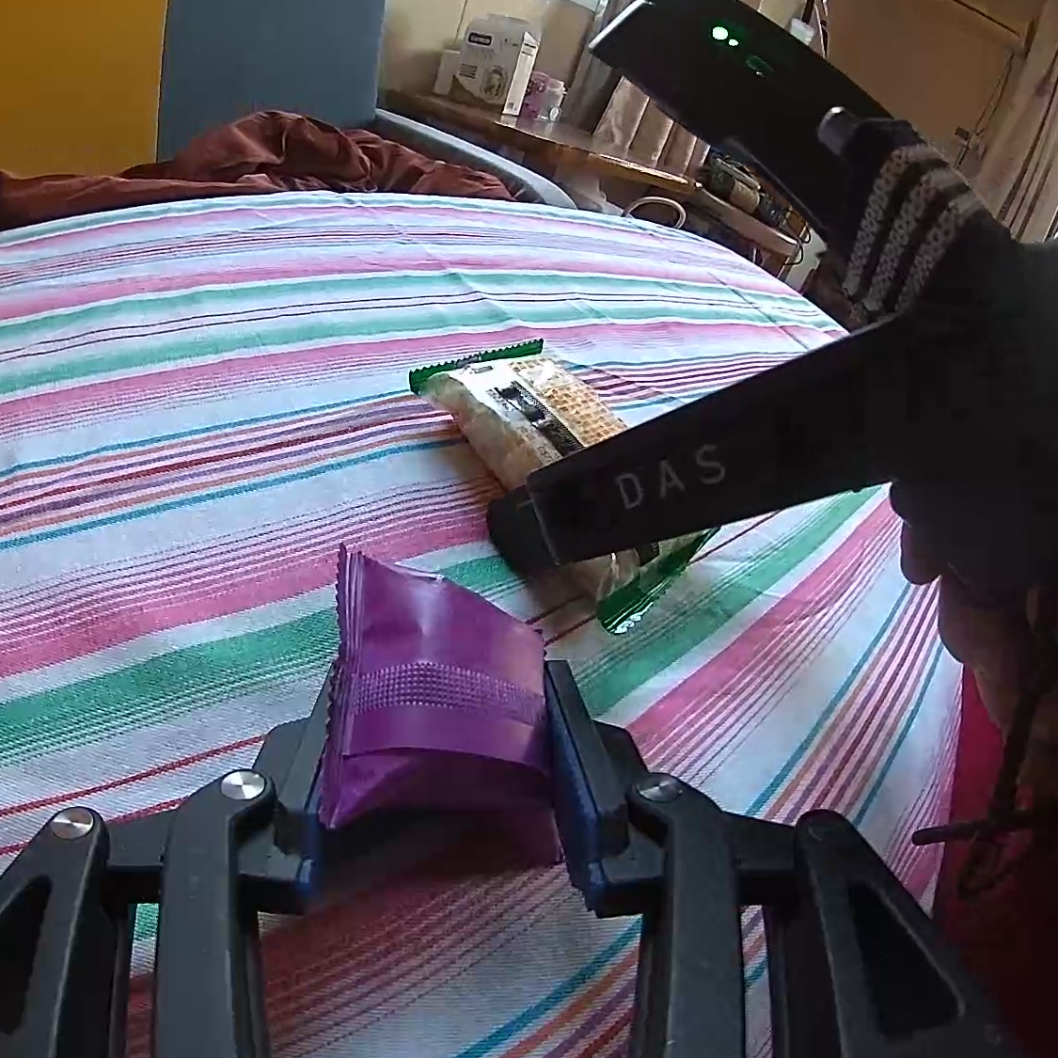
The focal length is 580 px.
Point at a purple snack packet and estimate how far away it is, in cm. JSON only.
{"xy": [438, 694], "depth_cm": 9.4}
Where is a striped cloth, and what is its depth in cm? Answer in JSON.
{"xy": [86, 450], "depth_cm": 15.2}
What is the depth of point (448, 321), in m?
0.26
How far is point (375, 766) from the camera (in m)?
0.09
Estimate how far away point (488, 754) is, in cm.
8.9
